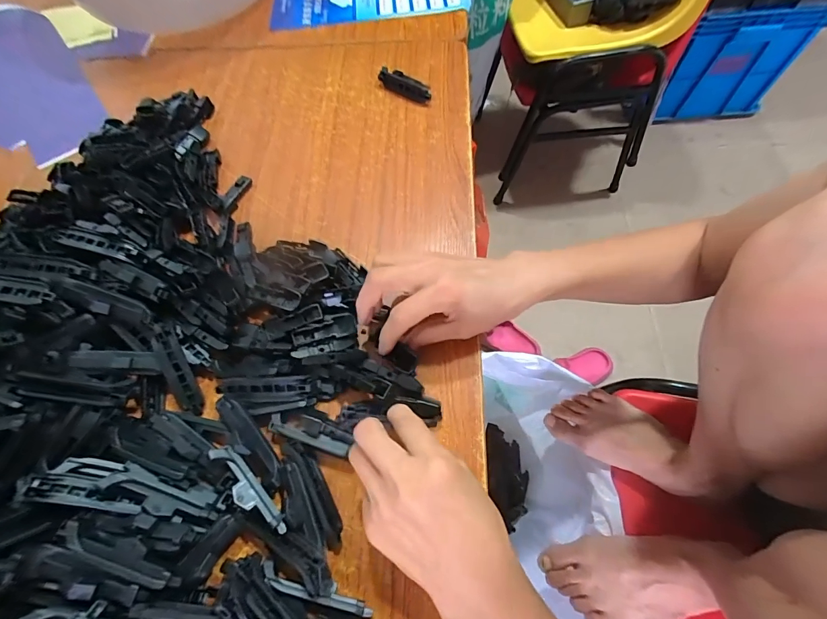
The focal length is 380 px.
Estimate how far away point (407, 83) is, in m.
0.434
